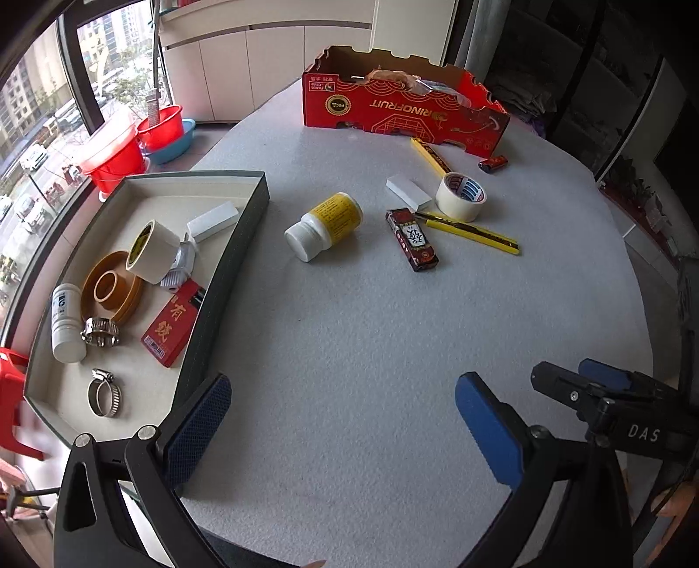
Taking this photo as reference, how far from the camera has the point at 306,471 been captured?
154 mm

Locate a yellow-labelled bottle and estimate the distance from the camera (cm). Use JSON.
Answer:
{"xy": [325, 225], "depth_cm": 20.5}

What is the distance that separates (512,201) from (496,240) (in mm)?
104

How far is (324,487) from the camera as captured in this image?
0.149 metres

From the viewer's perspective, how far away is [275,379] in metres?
0.181

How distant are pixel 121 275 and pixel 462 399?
286mm

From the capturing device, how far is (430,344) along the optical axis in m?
0.200

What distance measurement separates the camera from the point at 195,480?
140 mm

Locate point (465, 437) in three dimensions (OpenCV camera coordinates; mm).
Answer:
(93, 105, 168)

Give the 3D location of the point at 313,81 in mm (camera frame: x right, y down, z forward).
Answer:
(-38, -280, 261)

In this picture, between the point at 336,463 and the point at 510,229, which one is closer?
the point at 336,463

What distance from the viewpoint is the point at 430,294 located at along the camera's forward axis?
220 millimetres

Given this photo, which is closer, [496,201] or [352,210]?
[352,210]

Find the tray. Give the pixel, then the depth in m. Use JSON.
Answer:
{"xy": [227, 261], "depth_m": 0.190}

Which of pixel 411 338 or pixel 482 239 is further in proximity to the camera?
pixel 482 239

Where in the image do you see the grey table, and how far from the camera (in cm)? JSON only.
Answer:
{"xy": [349, 349], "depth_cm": 19.5}

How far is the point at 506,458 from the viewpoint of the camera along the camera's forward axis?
2.38 inches

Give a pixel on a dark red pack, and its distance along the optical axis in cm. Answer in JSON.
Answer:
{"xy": [412, 239], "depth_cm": 23.1}

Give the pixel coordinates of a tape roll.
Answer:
[460,196]

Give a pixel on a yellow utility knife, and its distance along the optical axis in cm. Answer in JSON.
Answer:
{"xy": [472, 231], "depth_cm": 24.7}

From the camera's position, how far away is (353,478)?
154mm

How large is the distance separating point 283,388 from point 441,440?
12.1 cm

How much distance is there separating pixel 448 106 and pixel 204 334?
381mm
